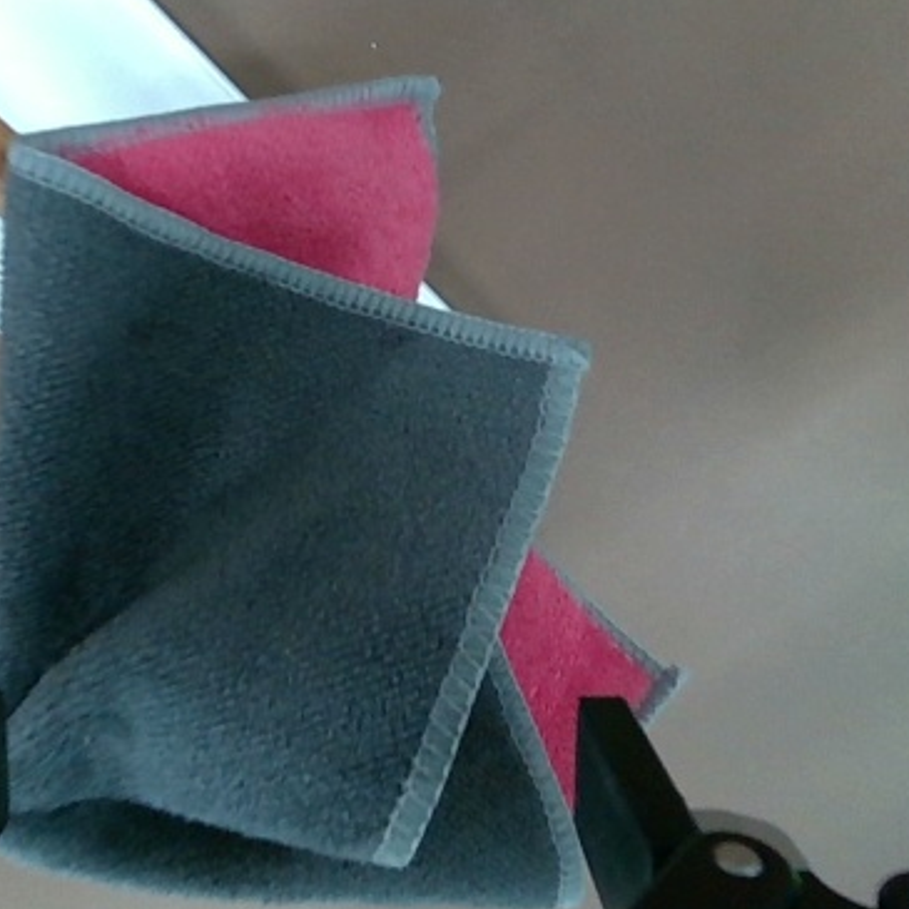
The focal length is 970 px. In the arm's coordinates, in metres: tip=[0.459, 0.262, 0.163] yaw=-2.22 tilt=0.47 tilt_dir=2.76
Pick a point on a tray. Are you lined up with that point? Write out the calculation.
Tray: at (48, 13)
Going straight down, the gripper lands at: (295, 713)
Gap right in the picture ≈ -0.049 m
Gap up in the picture ≈ 0.083 m
Picture right, in the arm's axes = (cos(yaw), sin(yaw)) = (cos(-2.22), sin(-2.22)) = (-0.605, -0.797)
Picture up, in the arm's axes = (-sin(yaw), cos(yaw)) = (0.797, -0.605)
Move = gap right × picture right + gap up × picture up = -0.049 × (-0.605, -0.797) + 0.083 × (0.797, -0.605) = (0.096, -0.011) m
Goal = tip + move = (0.459, 0.262) + (0.096, -0.011) = (0.555, 0.251) m
Distance to move = √(0.096² + (-0.011)²) = 0.097 m
Lined up (within 0.02 m)? 0.097 ≥ 0.02, so no
